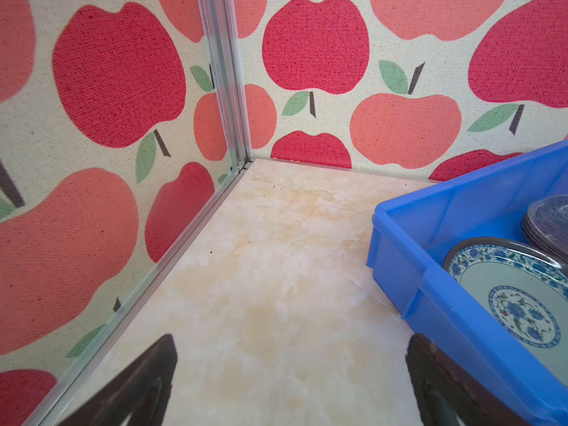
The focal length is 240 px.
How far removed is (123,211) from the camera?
1.032 feet

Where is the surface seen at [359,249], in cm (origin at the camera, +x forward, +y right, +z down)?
(32.4, 10.3, 4.6)

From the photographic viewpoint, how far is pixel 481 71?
1.155 feet

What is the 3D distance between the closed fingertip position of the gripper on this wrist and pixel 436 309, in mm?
159

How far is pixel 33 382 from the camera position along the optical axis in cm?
25.1

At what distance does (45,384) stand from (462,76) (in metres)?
0.656

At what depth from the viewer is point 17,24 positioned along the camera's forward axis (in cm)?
19.6

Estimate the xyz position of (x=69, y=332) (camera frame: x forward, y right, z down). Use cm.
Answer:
(27.7, -23.8, 12.4)

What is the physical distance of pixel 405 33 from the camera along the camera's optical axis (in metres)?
0.355

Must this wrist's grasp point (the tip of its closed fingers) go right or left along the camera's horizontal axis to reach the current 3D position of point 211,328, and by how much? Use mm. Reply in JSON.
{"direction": "left", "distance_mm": 80}

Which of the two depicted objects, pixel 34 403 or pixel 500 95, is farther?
pixel 500 95

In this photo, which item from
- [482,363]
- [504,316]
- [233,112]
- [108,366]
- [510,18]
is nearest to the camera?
[482,363]

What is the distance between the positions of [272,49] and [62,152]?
0.348 m

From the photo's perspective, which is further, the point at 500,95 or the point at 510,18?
the point at 500,95

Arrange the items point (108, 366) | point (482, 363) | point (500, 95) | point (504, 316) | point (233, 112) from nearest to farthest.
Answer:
1. point (482, 363)
2. point (504, 316)
3. point (108, 366)
4. point (500, 95)
5. point (233, 112)

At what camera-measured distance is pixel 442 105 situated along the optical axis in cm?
39.3

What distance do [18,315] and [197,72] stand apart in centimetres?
37.2

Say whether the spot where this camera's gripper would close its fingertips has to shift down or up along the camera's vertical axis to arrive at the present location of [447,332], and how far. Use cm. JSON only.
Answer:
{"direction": "down", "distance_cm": 4.1}

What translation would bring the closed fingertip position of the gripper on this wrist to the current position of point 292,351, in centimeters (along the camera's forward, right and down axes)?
(14.3, 0.6, 7.8)

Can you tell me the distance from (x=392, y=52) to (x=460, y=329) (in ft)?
1.271

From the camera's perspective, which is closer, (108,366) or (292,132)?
(108,366)

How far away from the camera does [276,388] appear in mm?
217

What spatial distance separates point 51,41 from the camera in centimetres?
21.8

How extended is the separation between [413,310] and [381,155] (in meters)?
0.321

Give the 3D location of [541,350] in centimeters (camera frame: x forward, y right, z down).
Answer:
(19.7, 22.0, 11.0)

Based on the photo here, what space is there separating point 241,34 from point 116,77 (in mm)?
242

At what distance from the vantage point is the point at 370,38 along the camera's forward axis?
0.372 meters
